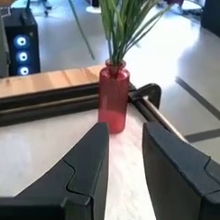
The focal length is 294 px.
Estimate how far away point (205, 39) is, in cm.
334.8
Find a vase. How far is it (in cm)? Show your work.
Position in the image: (113, 97)
Edges: (99, 96), (127, 98)
Size in the image = √((127 - 99)² + (98 - 96)²) = 28 px
True size ≈ 4.7 cm
Depth = focal length × true size / size in the image = 294 × 4.7 / 28 = 49.4 cm
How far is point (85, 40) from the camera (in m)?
2.945
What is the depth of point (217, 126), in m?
1.951
